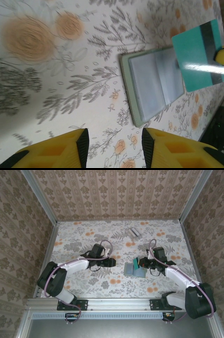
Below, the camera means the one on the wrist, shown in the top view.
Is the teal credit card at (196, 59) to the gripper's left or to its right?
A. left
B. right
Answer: B. right
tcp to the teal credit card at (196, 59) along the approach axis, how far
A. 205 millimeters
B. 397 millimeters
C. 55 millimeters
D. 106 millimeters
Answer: D. 106 millimeters
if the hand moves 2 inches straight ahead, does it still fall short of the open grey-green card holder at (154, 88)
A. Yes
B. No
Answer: A. Yes
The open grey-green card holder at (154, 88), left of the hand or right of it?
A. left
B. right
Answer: B. right
